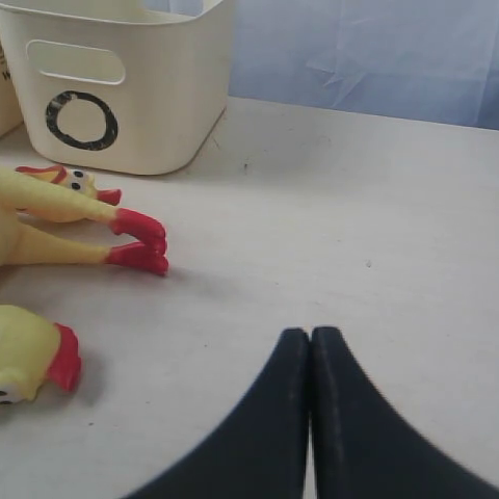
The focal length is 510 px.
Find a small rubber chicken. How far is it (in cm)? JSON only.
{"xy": [26, 350], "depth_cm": 27.7}
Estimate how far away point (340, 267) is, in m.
0.412
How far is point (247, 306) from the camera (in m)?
0.366
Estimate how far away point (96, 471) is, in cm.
26.2
